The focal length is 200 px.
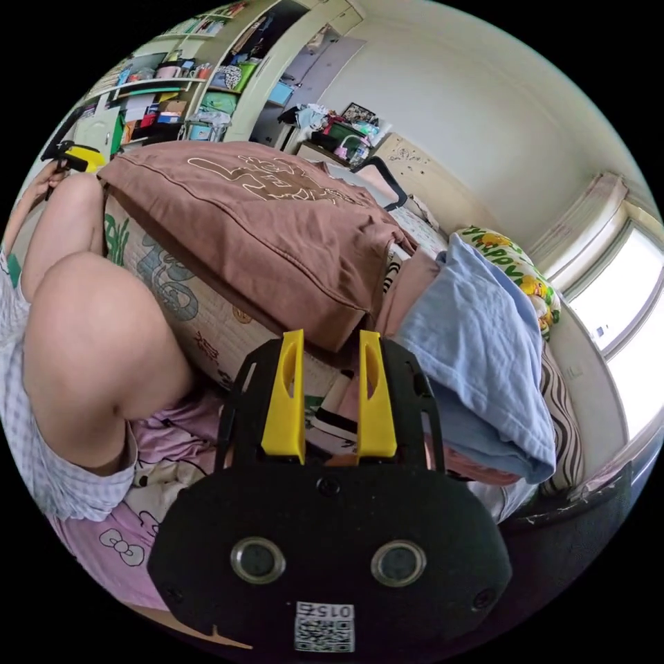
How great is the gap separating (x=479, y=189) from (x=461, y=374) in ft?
9.046

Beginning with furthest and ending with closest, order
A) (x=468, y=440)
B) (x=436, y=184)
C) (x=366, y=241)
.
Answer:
(x=436, y=184)
(x=366, y=241)
(x=468, y=440)

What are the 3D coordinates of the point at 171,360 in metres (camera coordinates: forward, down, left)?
(0.268, 0.042, 0.269)

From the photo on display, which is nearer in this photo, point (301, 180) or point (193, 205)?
point (193, 205)

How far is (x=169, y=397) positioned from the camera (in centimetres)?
27.9

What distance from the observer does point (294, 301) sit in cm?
21.3

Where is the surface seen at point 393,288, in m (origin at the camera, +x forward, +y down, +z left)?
(0.309, -0.078, -0.105)

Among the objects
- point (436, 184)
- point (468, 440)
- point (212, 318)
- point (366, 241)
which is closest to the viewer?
point (468, 440)

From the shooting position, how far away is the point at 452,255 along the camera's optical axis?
28.5 centimetres

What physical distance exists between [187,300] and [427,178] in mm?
2638

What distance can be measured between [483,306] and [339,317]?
19.0cm

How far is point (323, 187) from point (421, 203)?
1695mm

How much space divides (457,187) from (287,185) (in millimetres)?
2456

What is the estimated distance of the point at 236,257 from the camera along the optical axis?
0.196 metres

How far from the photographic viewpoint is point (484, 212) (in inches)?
64.30

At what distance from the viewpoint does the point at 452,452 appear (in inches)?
7.52

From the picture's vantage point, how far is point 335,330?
217 millimetres

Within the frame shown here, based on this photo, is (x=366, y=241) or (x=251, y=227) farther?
(x=366, y=241)

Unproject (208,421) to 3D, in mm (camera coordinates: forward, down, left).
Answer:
(321, 169, 239)

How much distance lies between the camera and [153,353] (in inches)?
8.79

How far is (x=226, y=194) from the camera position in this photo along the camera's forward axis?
216mm

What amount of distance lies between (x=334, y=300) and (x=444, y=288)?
15.4cm

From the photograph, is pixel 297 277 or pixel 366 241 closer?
pixel 297 277
